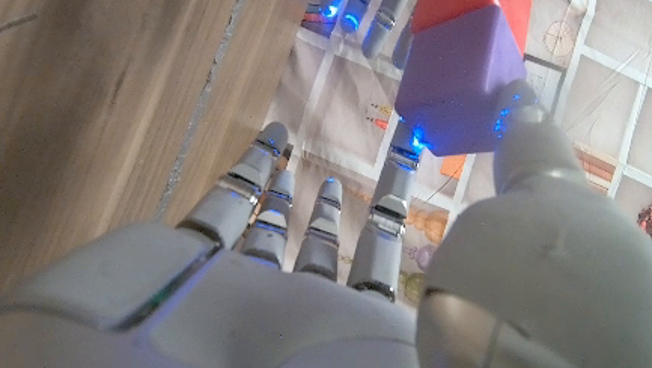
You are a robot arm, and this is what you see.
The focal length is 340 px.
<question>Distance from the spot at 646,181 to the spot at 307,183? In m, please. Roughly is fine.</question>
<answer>0.65m</answer>
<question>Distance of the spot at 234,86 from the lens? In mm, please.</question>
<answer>413mm</answer>
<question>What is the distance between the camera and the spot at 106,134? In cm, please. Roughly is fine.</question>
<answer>23cm</answer>
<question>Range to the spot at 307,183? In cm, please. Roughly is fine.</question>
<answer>60cm</answer>
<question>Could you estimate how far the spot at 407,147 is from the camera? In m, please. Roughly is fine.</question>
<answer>0.14m</answer>
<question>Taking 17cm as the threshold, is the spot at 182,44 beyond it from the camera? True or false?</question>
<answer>true</answer>
